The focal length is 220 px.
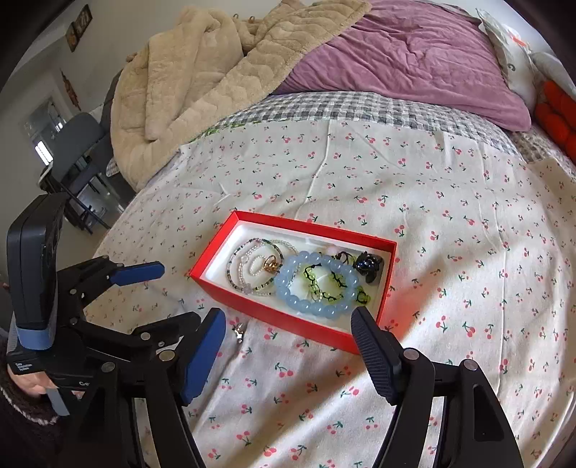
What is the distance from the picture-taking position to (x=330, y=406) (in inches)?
6.03

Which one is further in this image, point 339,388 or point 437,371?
point 339,388

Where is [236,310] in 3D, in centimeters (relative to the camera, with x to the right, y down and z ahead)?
(-5.8, 6.4, 23.6)

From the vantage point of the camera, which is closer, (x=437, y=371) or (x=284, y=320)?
(x=437, y=371)

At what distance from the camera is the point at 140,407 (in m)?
0.179

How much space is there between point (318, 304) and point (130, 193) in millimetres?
1201

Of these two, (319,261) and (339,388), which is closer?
(339,388)

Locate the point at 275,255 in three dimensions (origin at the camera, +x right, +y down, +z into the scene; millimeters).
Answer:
(-13, 2, 223)

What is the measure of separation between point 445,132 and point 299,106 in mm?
309

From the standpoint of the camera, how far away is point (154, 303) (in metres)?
0.264

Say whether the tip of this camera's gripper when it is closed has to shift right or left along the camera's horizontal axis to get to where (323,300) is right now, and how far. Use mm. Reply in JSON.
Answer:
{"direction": "right", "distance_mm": 29}

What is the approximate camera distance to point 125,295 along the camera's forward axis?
28.5 cm

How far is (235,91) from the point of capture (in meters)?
0.513

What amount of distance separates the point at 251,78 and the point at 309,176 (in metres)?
0.457

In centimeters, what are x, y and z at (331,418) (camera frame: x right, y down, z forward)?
(3.8, 14.3, 15.2)

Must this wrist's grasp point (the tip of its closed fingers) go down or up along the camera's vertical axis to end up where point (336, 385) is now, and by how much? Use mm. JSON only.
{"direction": "down", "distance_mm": 79}

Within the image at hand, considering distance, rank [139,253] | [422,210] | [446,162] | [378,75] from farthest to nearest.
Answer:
[378,75] → [139,253] → [446,162] → [422,210]

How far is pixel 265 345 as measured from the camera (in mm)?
210

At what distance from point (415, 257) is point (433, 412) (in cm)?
16.4

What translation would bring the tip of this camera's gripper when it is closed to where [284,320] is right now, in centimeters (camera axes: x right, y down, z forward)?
(-0.4, 2.0, 5.0)

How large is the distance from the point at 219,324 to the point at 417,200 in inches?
10.79

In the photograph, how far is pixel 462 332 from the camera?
16.1cm

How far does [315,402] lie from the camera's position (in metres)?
0.158

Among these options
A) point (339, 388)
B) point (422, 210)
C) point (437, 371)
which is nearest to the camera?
point (437, 371)

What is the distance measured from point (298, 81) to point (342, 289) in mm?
601

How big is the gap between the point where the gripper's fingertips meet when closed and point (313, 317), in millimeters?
54

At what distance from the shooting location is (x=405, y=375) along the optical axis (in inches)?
2.52
